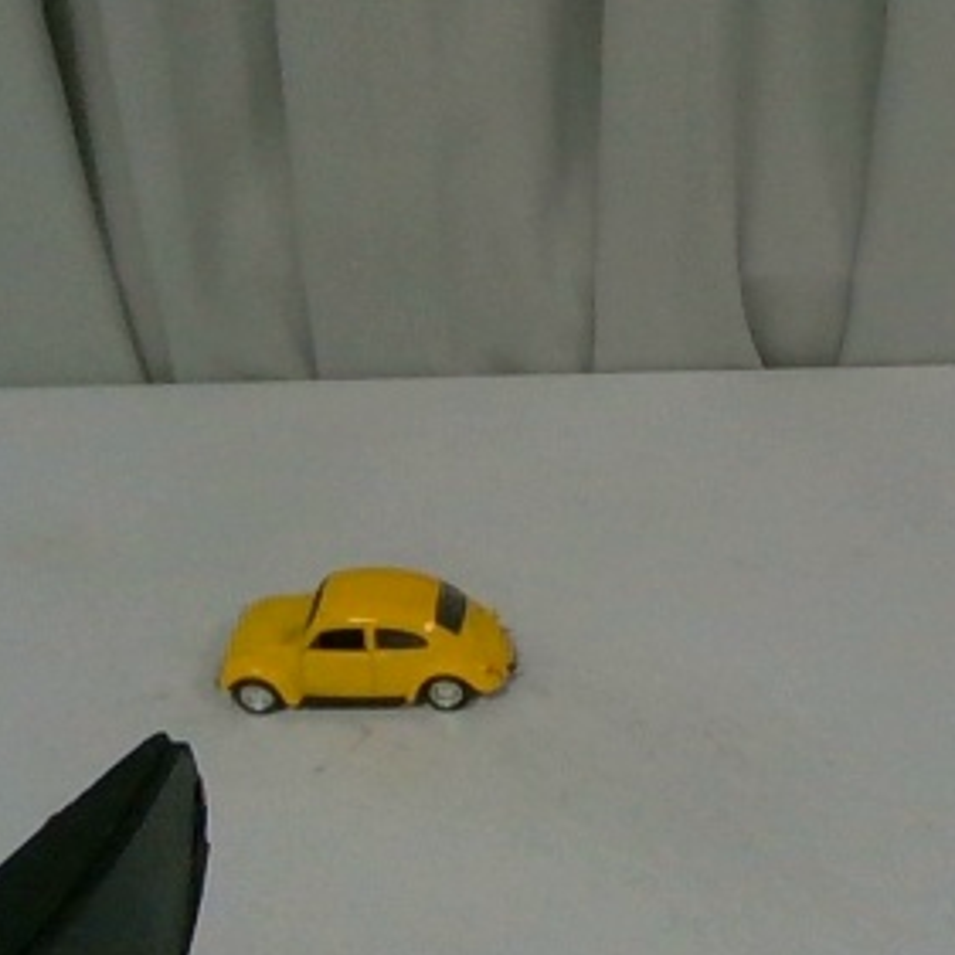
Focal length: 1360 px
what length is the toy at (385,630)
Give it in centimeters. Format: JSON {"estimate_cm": 9.4}
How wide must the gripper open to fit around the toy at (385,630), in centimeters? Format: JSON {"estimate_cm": 4.5}
